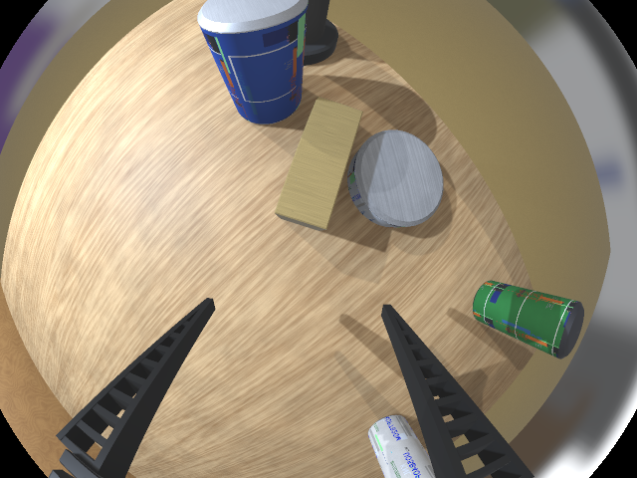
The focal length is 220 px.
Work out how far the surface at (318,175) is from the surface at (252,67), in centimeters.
8.4 cm

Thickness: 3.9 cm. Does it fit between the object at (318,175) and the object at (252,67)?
no

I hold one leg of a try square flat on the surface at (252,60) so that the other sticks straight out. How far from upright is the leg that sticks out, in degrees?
90°

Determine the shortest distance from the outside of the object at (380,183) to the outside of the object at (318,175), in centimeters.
0.9 cm

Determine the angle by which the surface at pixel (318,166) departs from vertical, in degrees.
90°

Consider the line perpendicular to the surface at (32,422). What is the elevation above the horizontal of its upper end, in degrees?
0°

